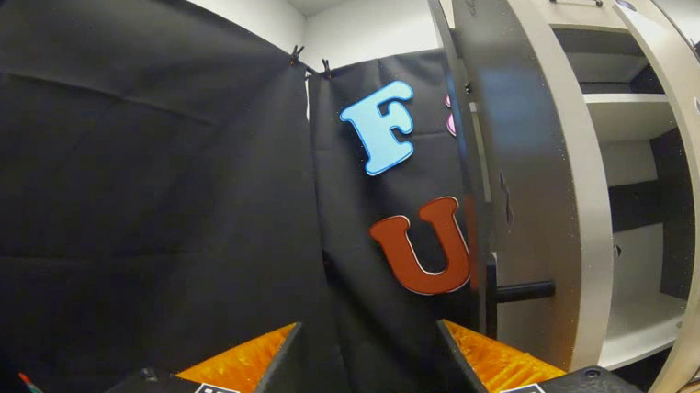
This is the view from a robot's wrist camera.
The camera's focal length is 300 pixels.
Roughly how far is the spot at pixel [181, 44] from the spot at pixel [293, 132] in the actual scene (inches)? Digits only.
18.7

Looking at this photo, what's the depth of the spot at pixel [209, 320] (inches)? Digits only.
22.1

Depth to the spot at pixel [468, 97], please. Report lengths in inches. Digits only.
13.4

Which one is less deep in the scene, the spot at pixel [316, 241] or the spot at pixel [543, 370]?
spot at pixel [543, 370]

